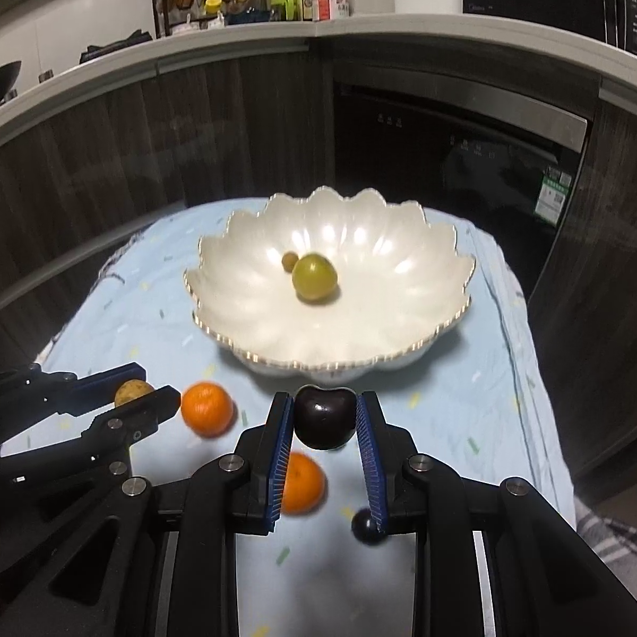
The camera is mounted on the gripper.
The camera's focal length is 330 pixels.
Prompt: To set a cup down right next to the pale blue cloth located at (474,403), which side of the image should it go on, right or left? Format: JSON
Response: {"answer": "right"}

Prompt: Pushing the pale blue cloth located at (474,403) from its left side in the image, would it travel toward the middle or the edge of the photo? Format: JSON
Response: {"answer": "the edge"}

